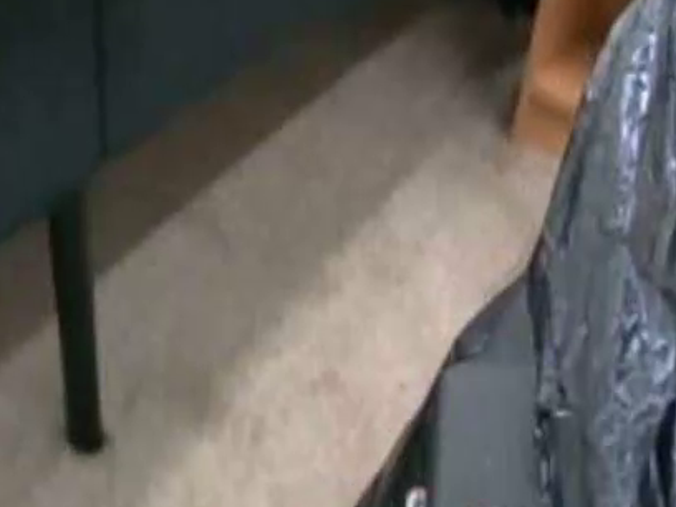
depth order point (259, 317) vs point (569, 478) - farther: point (259, 317)
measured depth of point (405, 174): 96.8cm
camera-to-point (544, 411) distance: 10.5cm
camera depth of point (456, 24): 128.3cm
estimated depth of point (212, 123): 98.1cm
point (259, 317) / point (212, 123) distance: 26.8cm
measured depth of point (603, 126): 11.4cm
